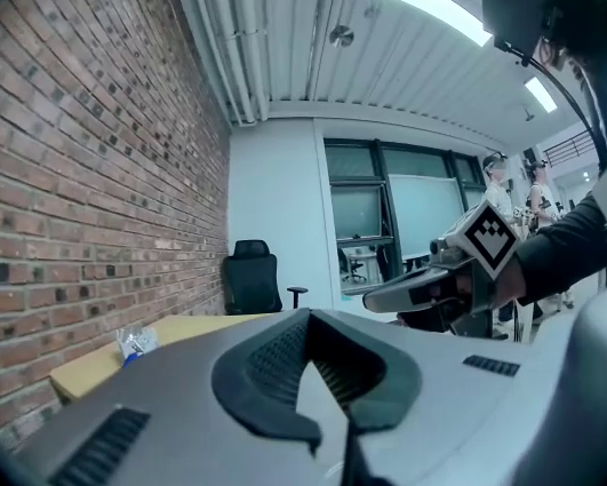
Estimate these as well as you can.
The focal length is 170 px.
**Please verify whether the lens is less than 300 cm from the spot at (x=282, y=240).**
yes

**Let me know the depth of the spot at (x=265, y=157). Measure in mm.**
Somewhere near 1837 mm.

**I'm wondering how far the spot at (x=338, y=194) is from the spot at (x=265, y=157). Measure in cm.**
They're about 108.9 cm apart.

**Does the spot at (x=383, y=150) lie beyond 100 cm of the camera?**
yes

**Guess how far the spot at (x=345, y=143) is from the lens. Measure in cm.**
About 231.1 cm.

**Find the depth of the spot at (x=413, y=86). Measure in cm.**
That's 147.7 cm.

